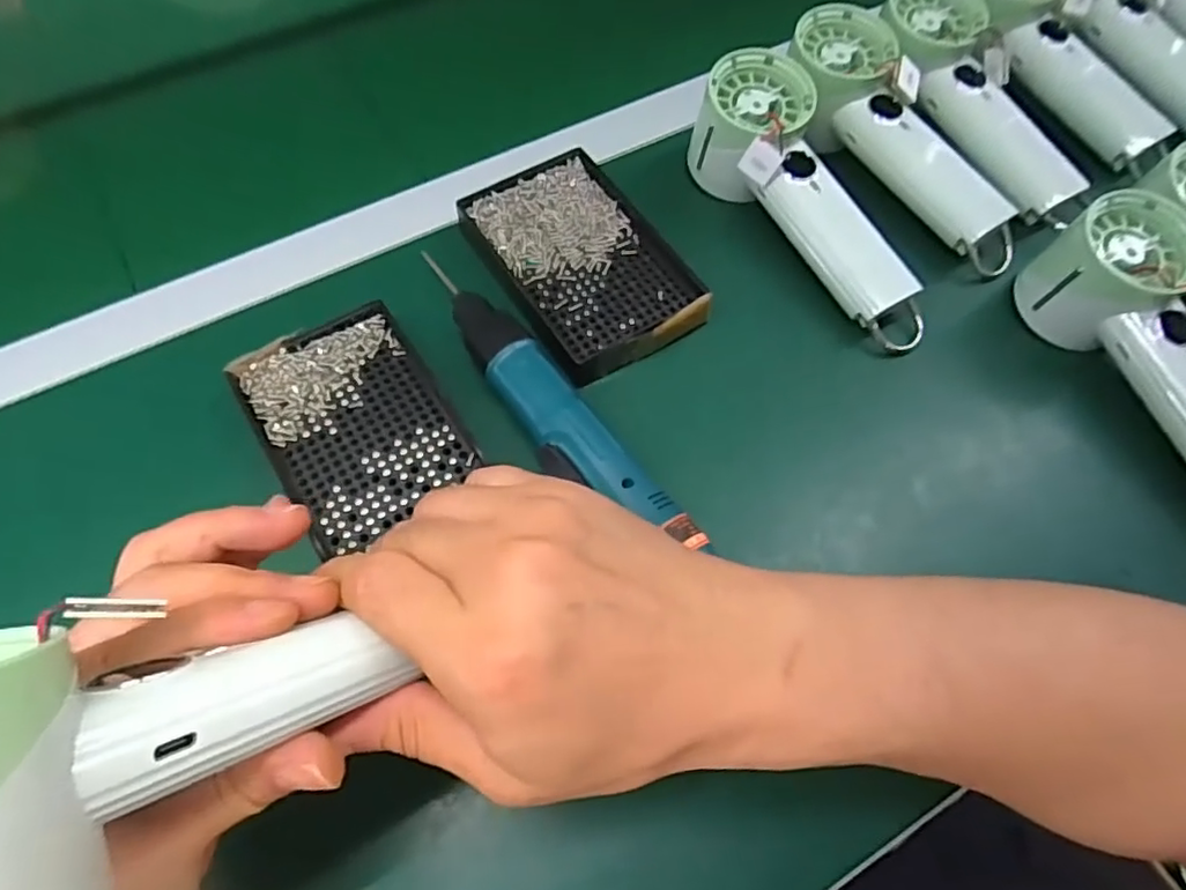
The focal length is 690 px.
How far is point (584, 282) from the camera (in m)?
0.39
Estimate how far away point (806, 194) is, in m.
0.37
